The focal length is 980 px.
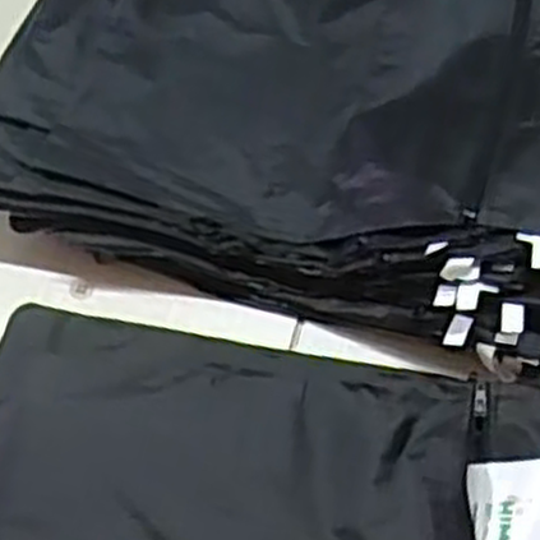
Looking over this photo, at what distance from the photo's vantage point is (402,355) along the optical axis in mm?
518

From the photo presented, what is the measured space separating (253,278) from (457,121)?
0.142 metres

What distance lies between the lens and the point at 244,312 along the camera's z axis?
546 mm

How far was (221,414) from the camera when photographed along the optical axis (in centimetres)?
50.2

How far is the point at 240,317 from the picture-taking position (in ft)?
1.785

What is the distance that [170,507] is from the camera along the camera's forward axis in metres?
0.475

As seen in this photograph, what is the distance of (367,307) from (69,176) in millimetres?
180

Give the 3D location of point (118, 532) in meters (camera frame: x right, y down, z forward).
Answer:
(-0.074, 0.127, 0.468)

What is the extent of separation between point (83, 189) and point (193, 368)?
0.393 feet

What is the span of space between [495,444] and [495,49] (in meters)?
0.233

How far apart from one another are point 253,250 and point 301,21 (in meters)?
0.176

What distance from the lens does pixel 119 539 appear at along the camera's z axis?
18.39 inches

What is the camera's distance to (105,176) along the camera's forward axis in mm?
560

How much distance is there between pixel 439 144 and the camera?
1.794ft

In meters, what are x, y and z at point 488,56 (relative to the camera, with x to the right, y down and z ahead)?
(0.124, -0.121, 0.572)

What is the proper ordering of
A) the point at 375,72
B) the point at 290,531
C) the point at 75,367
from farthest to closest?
the point at 375,72 → the point at 75,367 → the point at 290,531

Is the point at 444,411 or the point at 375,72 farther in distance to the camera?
the point at 375,72

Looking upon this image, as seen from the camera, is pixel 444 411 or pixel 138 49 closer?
pixel 444 411

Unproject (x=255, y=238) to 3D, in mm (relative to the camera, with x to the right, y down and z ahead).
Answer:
(-8, -17, 544)

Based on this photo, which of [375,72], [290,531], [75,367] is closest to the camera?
[290,531]

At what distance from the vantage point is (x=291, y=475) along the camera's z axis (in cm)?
48.4

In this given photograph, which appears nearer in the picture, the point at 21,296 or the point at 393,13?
the point at 21,296

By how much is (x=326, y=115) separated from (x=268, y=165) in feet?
0.159
